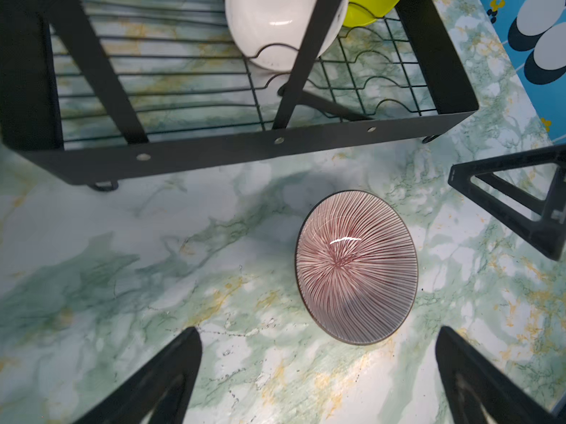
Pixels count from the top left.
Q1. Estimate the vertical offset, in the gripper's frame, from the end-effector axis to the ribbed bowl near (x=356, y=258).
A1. Down: 73 mm.

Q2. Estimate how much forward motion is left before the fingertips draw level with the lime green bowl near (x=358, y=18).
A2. 352 mm.

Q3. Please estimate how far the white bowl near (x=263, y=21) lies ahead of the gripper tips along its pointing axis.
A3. 251 mm.

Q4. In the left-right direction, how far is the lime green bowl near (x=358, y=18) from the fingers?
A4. Right: 63 mm.

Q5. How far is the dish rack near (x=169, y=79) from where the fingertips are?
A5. 265 mm.

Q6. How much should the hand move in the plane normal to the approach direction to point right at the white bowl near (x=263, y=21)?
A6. Left: 55 mm / up: 134 mm.

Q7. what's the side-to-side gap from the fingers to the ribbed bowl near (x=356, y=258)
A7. Right: 45 mm.

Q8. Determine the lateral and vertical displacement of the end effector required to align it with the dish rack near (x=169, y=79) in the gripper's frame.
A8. Left: 145 mm / up: 82 mm.

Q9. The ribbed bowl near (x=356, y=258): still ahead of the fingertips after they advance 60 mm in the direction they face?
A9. Yep.

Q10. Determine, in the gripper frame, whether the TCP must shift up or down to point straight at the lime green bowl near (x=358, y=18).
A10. Up.

